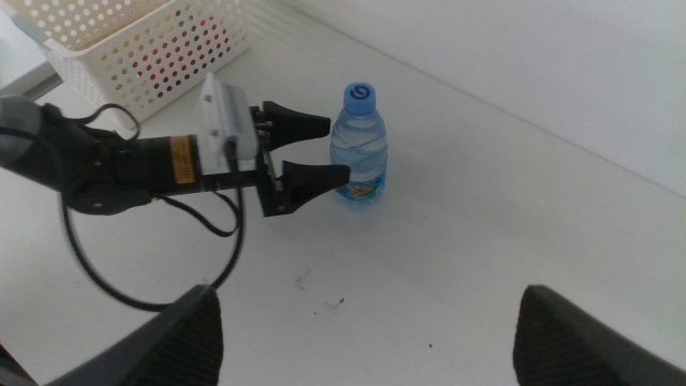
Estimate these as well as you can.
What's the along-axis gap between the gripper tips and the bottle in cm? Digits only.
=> 38.1
